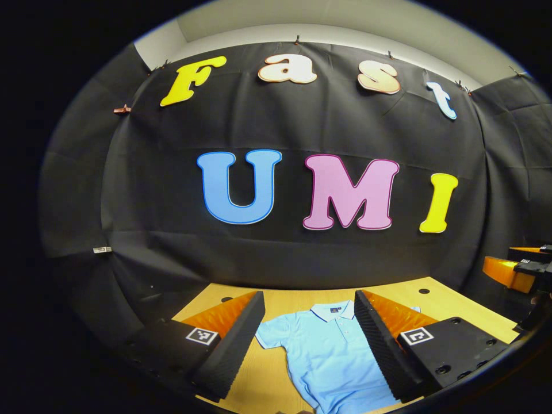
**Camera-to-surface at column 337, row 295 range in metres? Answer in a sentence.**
The surface at column 337, row 295 is at a depth of 0.643 m.

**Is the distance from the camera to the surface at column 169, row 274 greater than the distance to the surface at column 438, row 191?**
Yes.

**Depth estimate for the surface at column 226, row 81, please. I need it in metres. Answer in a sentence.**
Relative to the camera, the surface at column 226, row 81 sits at a depth of 0.622 m.

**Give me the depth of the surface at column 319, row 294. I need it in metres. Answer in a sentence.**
The z-distance from the camera to the surface at column 319, row 294 is 0.668 m.

